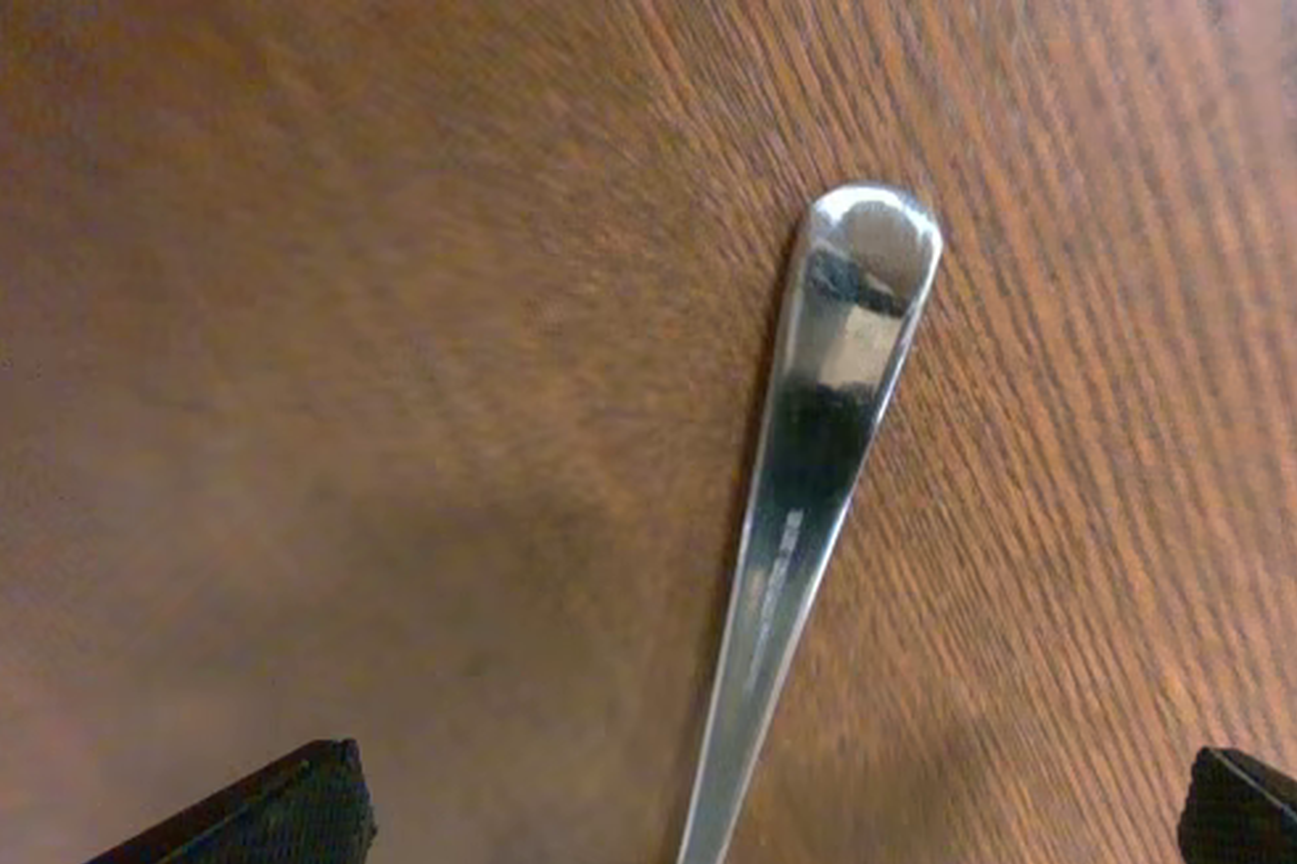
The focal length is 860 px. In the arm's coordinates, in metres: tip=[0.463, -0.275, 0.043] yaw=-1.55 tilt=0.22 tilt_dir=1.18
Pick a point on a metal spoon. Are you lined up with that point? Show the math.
Metal spoon: pixel (865, 254)
Going straight down, the gripper lands at: (826, 595)
Gap right in the picture ≈ 0.004 m
Gap up in the picture ≈ 0.053 m
Picture right, in the arm's axes = (cos(yaw), sin(yaw)) = (cos(-1.55), sin(-1.55)) = (0.021, -1.000)
Picture up, in the arm's axes = (-sin(yaw), cos(yaw)) = (1.000, 0.021)
Move = gap right · picture right + gap up · picture up = 0.004 · (0.021, -1.000) + 0.053 · (1.000, 0.021) = (0.053, -0.003) m
Goal = tip + move = (0.463, -0.275) + (0.053, -0.003) = (0.516, -0.278) m
Length of the move = √(0.053² + (-0.003)²) = 0.053 m
Lined up (within 0.02 m)? 0.053 ≥ 0.02, so no
